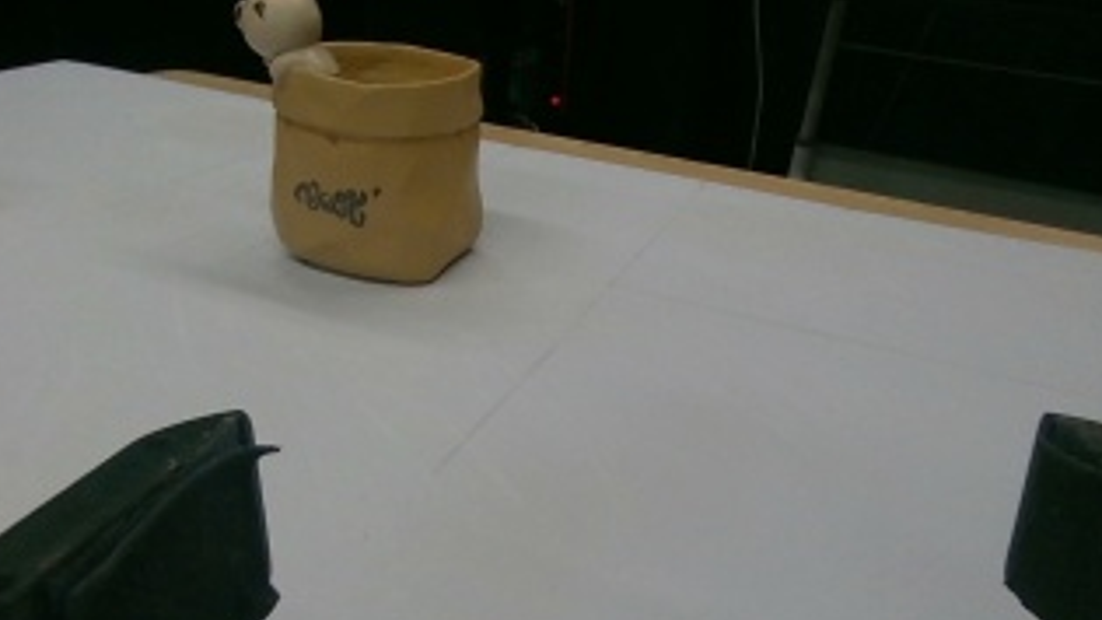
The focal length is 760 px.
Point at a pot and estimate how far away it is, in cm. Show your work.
Pixel: (372, 162)
Endpoints: (274, 140), (477, 140)
Size in pixels = 477 − 274 = 203 px
True size ≈ 7.6 cm
Distance = focal length × true size ÷ size in pixels = 760 × 7.6 ÷ 203 = 28.5 cm
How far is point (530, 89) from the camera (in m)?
2.083
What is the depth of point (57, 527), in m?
0.061
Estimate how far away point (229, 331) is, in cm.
26.8
